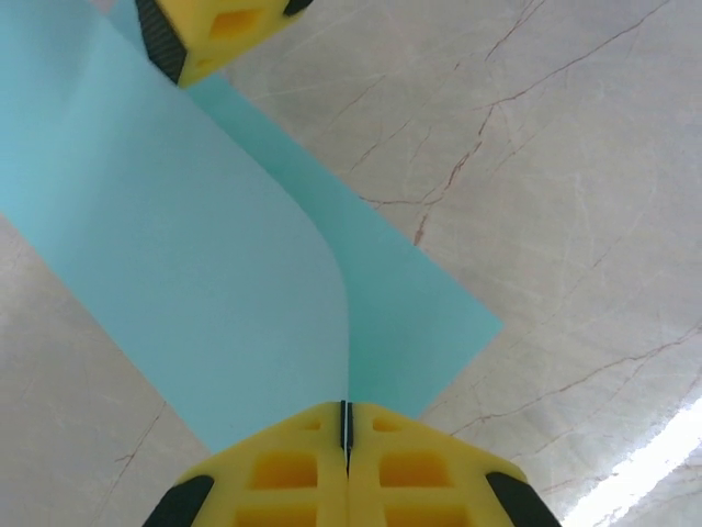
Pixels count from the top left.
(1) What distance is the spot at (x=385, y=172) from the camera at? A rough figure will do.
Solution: The camera is 14 cm from the spot at (x=385, y=172).
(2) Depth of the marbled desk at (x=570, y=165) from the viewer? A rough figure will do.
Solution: The marbled desk at (x=570, y=165) sits about 12 cm away.
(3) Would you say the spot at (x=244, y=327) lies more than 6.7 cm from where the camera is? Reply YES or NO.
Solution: YES
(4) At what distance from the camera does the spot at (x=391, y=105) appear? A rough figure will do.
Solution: Approximately 14 cm.
